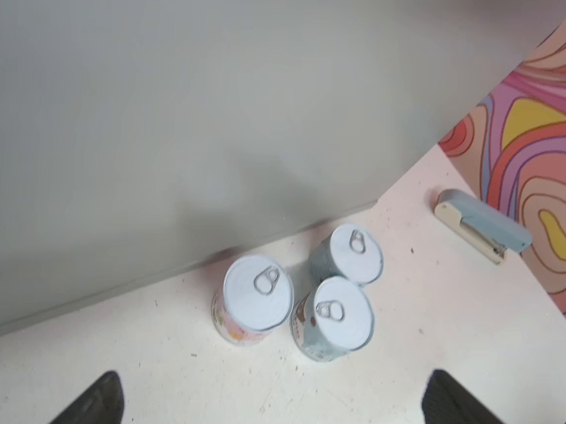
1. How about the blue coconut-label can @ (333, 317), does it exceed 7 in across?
No.
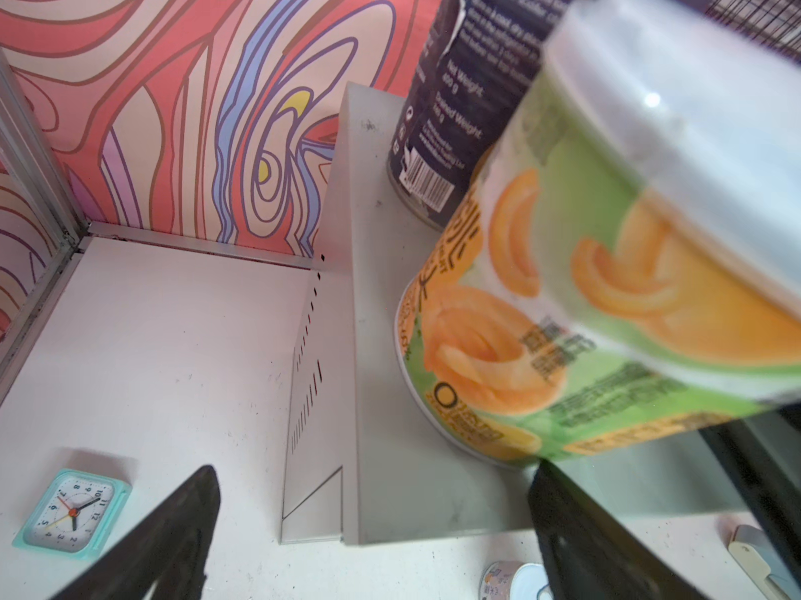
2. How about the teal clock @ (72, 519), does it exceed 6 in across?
No.
